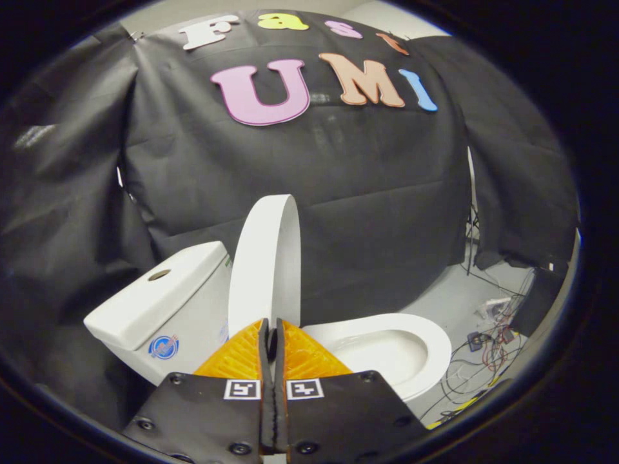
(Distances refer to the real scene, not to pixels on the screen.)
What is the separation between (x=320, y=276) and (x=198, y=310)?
1.749ft

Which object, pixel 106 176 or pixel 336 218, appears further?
pixel 336 218

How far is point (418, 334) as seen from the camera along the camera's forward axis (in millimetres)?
378

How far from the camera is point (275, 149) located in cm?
59.9

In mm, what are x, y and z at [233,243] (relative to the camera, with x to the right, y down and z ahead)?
(-245, 41, 647)

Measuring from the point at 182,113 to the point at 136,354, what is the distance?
2.426 feet

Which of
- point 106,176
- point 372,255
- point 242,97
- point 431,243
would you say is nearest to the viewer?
point 106,176

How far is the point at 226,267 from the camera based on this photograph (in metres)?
0.410

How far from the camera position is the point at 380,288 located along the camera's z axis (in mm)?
851

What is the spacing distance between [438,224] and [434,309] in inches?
18.43

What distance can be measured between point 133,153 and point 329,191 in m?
0.676

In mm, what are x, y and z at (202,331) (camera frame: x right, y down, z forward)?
(-156, 174, 256)

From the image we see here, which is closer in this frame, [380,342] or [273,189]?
[380,342]

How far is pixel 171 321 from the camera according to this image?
0.201 m

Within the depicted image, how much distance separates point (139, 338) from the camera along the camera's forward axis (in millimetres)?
144

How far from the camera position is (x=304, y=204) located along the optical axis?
66.8 cm

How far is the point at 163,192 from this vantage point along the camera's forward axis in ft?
1.772
